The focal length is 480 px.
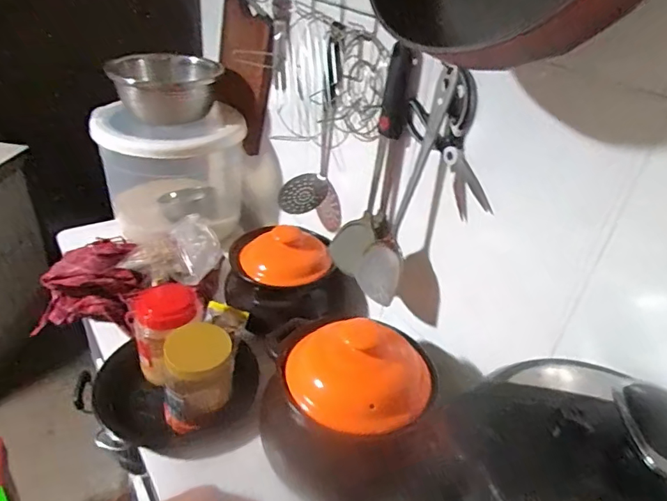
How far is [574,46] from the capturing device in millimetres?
454

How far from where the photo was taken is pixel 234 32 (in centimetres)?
108.2

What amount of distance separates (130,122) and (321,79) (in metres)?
0.448

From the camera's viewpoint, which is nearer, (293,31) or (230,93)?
(293,31)

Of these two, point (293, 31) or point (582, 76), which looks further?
point (293, 31)

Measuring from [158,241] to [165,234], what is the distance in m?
0.021

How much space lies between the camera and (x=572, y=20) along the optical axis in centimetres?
43.5

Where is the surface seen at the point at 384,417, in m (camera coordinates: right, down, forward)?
(0.063, 0.206, 0.596)

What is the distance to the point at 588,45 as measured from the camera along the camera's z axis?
0.449 metres

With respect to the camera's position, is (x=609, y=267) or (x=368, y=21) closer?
(x=609, y=267)

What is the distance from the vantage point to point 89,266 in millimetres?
925

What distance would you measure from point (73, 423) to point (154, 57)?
1.218 m

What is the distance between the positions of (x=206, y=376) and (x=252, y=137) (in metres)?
0.648

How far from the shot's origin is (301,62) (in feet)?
3.080

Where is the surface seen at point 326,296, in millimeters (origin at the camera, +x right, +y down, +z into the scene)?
(-12, 80, 843)

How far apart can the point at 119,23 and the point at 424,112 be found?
1.047 m

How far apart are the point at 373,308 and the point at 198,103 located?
22.27 inches

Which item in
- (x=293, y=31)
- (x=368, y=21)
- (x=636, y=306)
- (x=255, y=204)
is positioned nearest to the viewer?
(x=636, y=306)

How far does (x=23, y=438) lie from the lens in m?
1.539

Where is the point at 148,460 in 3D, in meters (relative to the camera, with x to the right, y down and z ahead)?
(-0.267, 0.303, 0.698)

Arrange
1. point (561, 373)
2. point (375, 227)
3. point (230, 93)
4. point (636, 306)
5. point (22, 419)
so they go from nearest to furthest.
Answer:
point (561, 373)
point (636, 306)
point (375, 227)
point (230, 93)
point (22, 419)

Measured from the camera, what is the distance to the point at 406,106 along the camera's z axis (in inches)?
27.75

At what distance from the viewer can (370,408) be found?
58.8 cm
